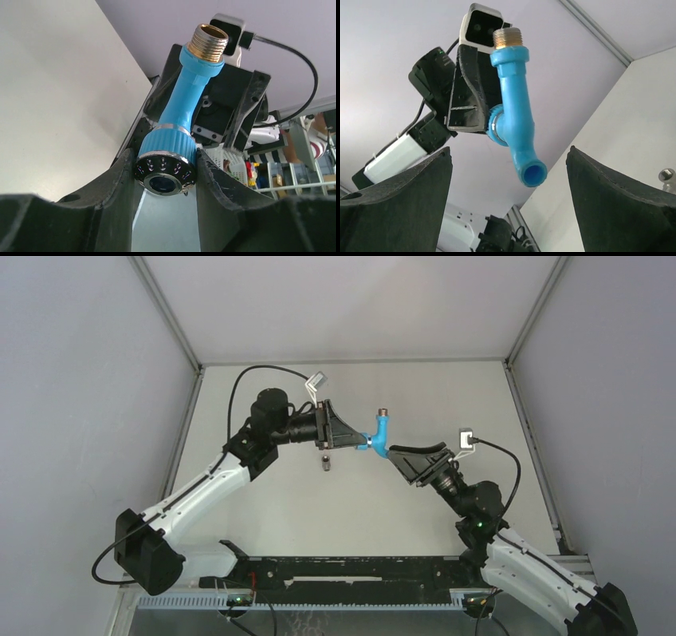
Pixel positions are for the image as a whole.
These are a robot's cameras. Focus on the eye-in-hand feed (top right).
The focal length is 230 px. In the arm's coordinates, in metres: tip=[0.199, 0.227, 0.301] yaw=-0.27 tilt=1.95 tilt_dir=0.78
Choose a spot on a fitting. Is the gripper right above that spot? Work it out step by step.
Fitting: at (674, 181)
Where the gripper would land: (513, 153)
Offset right in the image ≈ 0.068 m
Offset up in the image ≈ 0.173 m (measured in the arm's xy plane; from this camera angle, the point appears below the landing spot)
Image right, in the arm's axes = (cos(yaw), sin(yaw)) = (cos(-0.27), sin(-0.27)) = (0.964, -0.267)
Image up, in the arm's axes = (-sin(yaw), cos(yaw)) = (0.267, 0.964)
Move = offset right × image right + offset up × image up = 0.068 × (0.964, -0.267) + 0.173 × (0.267, 0.964) = (0.112, 0.149) m
New position = tip + move = (0.199, 0.227) + (0.112, 0.149) = (0.311, 0.376) m
Length of the move = √(0.112² + 0.149²) = 0.186 m
Lined up (within 0.02 m)? 0.186 ≥ 0.02, so no
